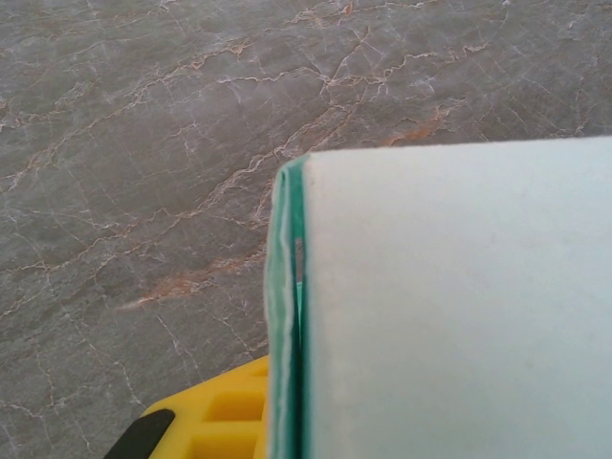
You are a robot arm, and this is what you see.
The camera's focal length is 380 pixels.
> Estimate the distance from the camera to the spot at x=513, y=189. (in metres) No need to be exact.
Approx. 0.06 m
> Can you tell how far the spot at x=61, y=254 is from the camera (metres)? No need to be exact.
Approx. 0.16 m
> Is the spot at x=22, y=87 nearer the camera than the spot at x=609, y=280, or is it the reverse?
The spot at x=609, y=280
